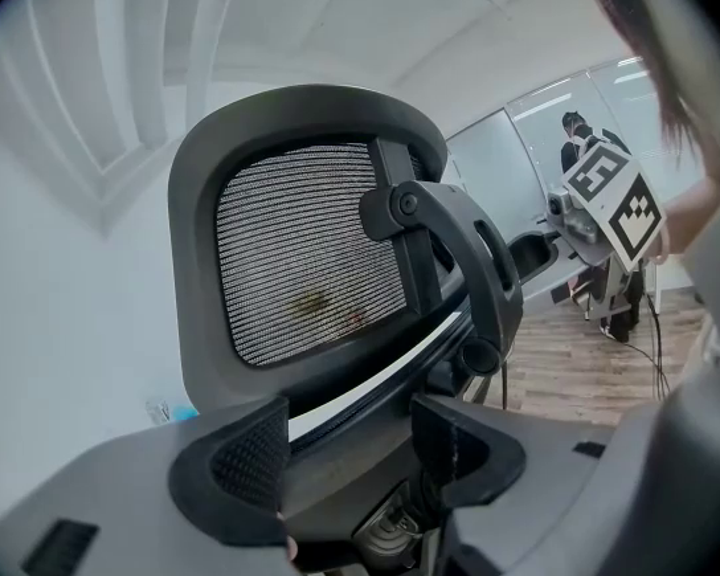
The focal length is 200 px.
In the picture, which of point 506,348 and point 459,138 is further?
point 459,138

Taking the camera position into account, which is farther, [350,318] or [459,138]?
[459,138]

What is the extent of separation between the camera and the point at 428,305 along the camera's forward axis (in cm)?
12.2

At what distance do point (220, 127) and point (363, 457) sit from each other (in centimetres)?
18.3

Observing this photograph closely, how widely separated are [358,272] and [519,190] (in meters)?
2.596

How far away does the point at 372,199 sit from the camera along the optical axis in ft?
0.368

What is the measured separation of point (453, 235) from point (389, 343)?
0.069 metres

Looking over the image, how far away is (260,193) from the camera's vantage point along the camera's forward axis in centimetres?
9.7

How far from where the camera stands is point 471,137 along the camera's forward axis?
1822 millimetres

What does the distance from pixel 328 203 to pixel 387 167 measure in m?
0.044

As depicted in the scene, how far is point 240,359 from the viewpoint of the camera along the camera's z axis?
0.089 metres

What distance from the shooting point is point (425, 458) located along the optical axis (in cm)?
7.3

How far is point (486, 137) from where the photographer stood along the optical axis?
1.730 m

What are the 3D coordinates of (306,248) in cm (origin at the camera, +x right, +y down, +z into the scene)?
(-3.0, -2.2, 10.8)

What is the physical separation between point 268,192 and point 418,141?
10.9cm

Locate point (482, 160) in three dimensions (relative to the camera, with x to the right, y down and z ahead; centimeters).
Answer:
(138.9, -142.7, 186.5)

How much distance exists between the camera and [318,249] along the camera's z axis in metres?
0.109

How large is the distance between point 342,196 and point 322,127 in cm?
4.3

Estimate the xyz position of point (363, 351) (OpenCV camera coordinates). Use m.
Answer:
(0.002, 0.035, 0.107)

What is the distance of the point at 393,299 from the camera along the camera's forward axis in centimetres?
11.9
